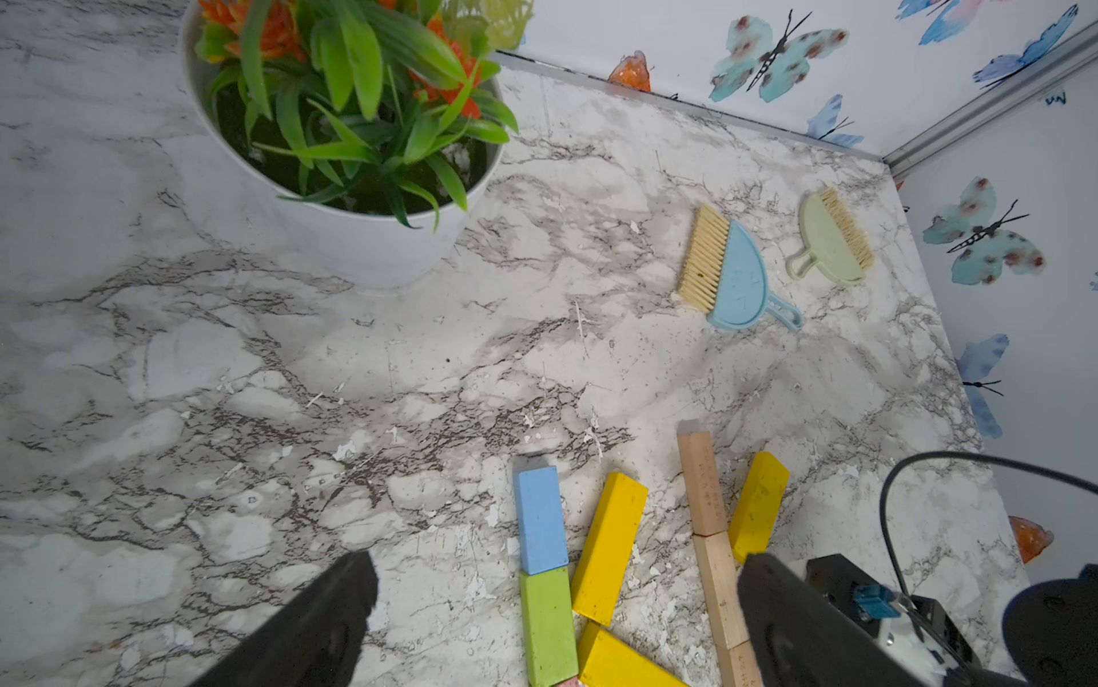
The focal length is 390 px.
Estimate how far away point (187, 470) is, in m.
0.21
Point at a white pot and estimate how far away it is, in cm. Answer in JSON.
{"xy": [368, 249], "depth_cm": 18.4}
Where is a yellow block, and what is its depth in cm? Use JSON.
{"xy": [608, 547], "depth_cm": 26.9}
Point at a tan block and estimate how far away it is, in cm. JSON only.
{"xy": [695, 445], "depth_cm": 32.0}
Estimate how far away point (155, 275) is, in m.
0.22
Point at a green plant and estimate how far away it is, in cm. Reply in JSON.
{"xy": [299, 53], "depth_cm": 12.9}
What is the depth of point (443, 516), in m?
0.25
